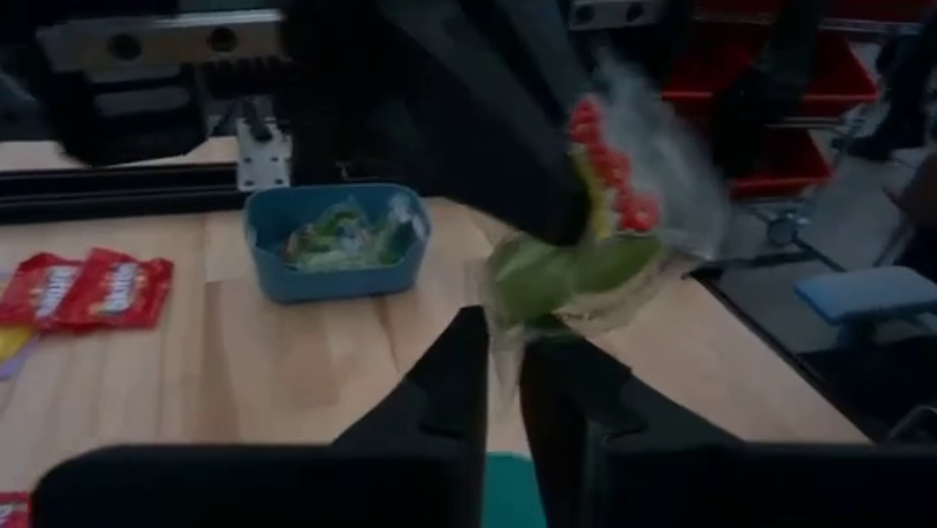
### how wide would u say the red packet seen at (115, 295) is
6.9 cm.

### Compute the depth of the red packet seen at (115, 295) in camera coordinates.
41.1 cm.

